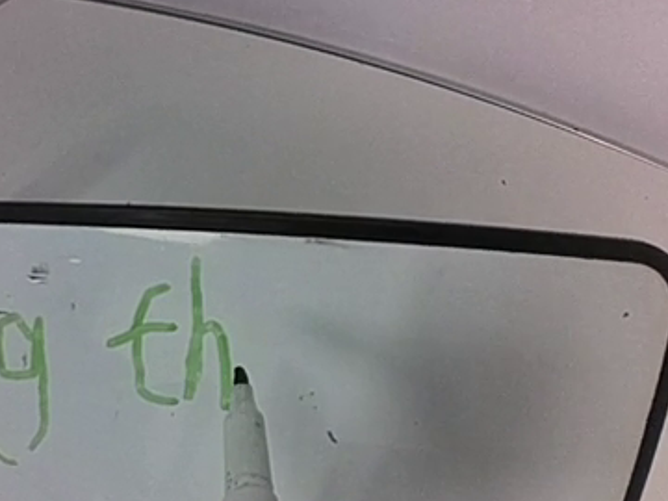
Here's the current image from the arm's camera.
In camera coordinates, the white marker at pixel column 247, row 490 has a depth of 4 inches.
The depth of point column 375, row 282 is 7 inches.
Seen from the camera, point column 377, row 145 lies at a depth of 20 inches.
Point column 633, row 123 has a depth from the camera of 21 inches.
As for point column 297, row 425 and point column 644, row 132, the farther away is point column 644, row 132.
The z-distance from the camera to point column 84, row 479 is 7 inches.
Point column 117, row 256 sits 7 inches from the camera.
